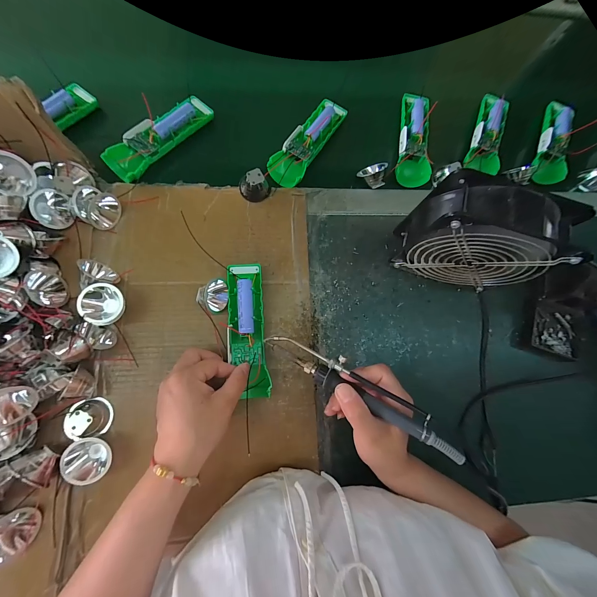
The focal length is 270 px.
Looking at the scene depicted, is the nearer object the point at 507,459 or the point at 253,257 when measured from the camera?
the point at 253,257

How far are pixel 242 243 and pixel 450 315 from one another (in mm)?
299

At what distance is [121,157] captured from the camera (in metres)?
0.357

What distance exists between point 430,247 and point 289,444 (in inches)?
10.94

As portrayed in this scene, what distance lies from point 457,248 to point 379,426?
0.638 ft

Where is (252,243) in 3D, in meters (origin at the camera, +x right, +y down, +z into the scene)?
(-0.061, -0.074, 0.362)

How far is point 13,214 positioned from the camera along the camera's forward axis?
28.0 cm

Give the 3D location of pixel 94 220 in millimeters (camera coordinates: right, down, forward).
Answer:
(-237, -91, 317)

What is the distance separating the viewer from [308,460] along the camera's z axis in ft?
1.043

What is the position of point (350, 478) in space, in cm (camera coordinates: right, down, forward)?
(6.1, 21.0, 31.6)

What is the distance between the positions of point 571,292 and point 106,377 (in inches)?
21.57

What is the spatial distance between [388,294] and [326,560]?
0.282m

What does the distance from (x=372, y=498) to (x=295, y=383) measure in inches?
5.40

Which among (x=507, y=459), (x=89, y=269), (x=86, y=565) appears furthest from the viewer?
(x=507, y=459)

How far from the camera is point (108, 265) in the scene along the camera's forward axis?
0.338 metres

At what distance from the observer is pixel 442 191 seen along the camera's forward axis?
0.270 m

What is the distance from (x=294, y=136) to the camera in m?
0.370

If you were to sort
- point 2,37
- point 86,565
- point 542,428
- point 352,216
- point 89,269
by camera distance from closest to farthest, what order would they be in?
point 86,565 → point 89,269 → point 352,216 → point 542,428 → point 2,37

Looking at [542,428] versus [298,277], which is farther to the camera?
[542,428]

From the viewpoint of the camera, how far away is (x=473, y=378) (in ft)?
1.178

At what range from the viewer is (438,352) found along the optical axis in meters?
0.365

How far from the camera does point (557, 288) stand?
329mm

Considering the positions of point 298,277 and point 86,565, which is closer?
point 86,565
